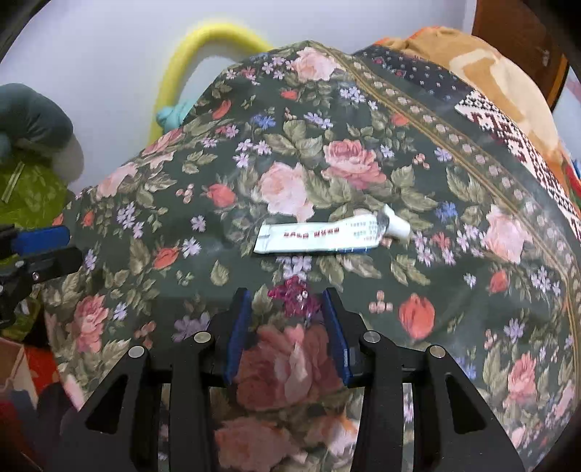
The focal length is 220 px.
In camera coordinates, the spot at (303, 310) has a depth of 12 cm.
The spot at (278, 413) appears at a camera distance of 10 cm.
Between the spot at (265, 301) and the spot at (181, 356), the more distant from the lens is the spot at (265, 301).
